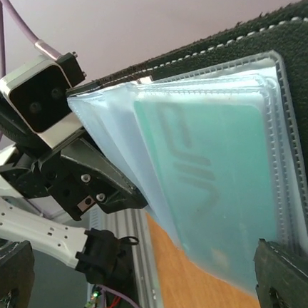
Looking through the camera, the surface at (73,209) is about 0.237 meters away.
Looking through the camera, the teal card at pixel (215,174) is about 0.101 meters away.
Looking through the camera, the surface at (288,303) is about 0.074 meters away.
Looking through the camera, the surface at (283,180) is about 0.083 meters away.
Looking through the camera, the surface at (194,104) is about 0.089 meters away.
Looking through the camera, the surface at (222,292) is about 0.501 meters away.
